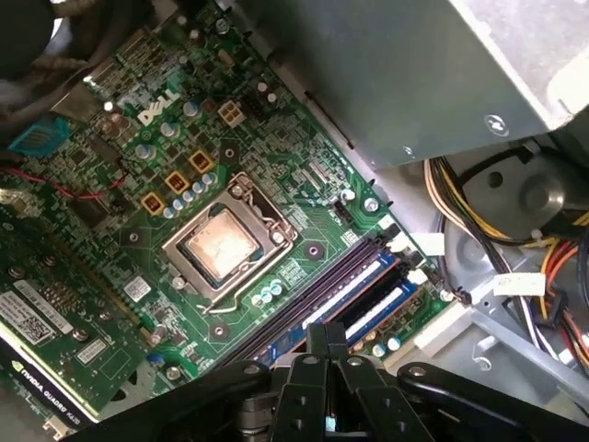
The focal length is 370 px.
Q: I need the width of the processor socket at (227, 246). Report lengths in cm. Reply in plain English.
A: To fit around the processor socket at (227, 246), the fingers should spread 6.7 cm.
